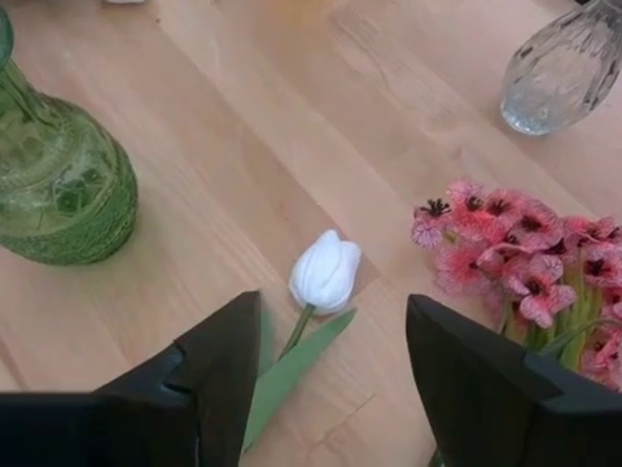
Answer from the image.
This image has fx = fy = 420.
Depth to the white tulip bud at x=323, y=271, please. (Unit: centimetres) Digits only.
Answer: 22.0
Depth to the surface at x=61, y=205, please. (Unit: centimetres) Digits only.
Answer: 18.0
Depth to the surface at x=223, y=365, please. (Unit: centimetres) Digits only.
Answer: 6.8
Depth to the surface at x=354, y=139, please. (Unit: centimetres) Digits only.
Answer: 28.9
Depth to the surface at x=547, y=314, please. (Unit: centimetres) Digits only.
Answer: 20.9
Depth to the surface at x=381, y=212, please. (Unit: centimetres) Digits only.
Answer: 26.7
